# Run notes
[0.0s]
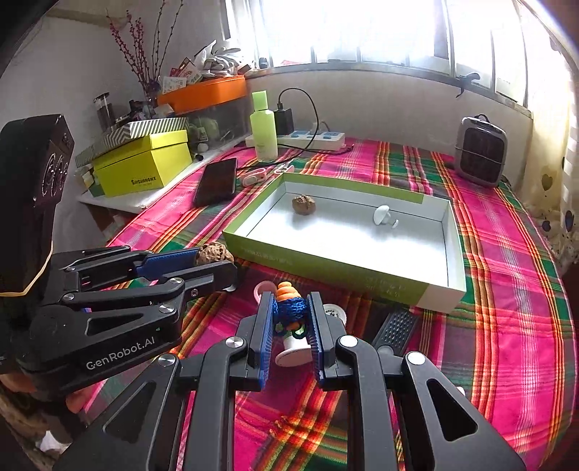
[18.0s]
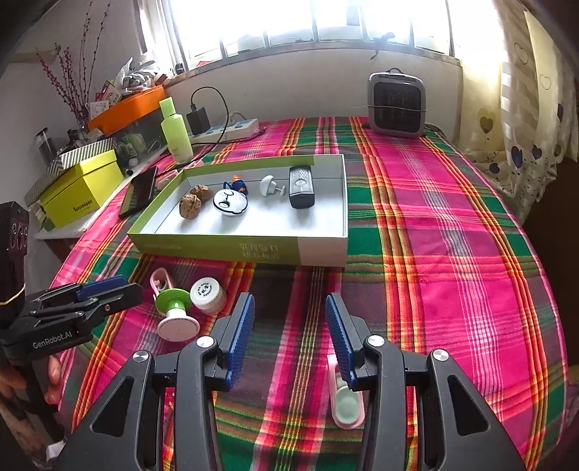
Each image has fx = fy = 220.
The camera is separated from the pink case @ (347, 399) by 10 centimetres.
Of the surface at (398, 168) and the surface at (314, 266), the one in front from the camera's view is the surface at (314, 266).
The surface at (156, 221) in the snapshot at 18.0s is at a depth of 26 centimetres.
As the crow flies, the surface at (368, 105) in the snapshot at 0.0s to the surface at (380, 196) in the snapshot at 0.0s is 43 centimetres.
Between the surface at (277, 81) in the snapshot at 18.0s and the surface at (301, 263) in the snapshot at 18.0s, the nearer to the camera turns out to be the surface at (301, 263) in the snapshot at 18.0s.
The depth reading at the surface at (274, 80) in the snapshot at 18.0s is 52 centimetres.
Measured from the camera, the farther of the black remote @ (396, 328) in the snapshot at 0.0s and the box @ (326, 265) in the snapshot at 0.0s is the box.
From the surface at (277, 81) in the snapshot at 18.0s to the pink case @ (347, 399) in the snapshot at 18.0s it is 70 centimetres.
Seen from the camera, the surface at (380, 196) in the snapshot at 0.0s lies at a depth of 27 centimetres.
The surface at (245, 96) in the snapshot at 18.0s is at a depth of 56 centimetres.
